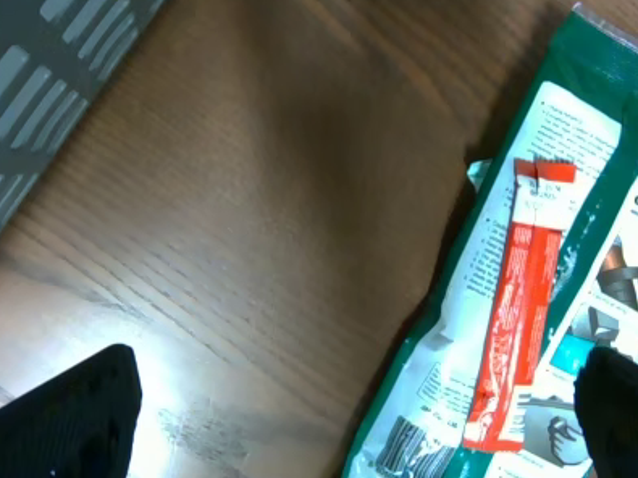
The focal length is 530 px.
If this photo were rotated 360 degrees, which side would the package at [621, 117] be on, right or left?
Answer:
right
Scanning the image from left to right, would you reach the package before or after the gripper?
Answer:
after
